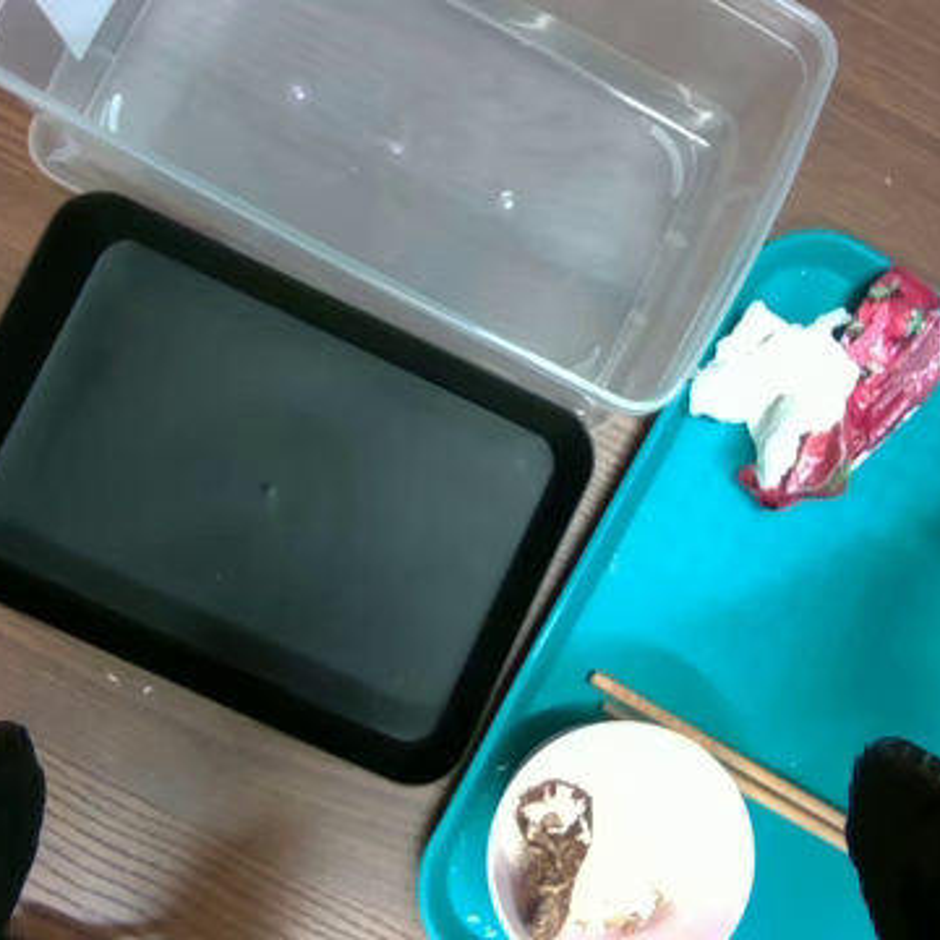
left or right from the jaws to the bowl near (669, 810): right
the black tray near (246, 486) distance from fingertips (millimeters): 334
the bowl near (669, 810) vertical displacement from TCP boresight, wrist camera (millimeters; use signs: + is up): -247
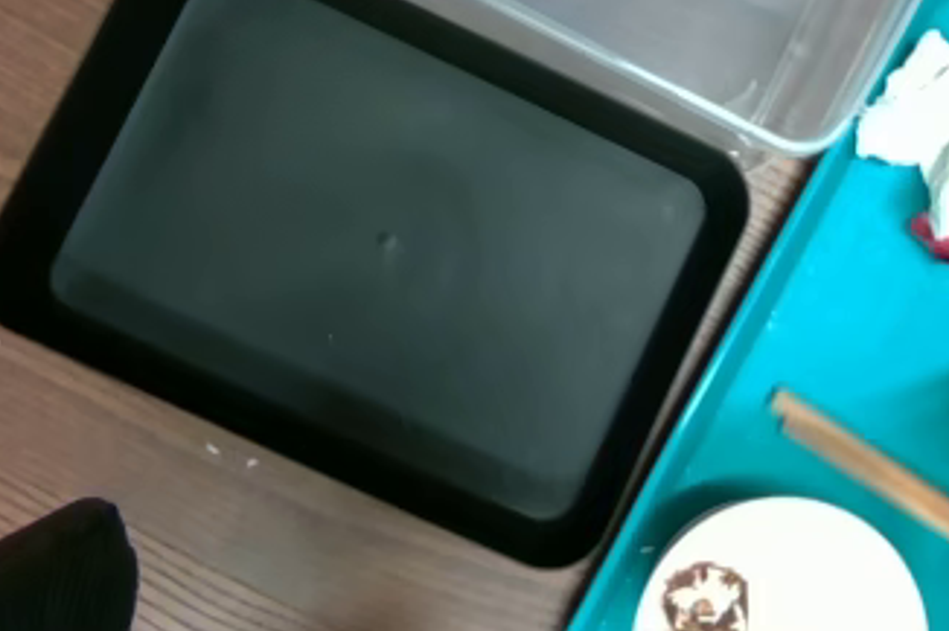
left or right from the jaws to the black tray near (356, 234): left
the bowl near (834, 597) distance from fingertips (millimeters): 346
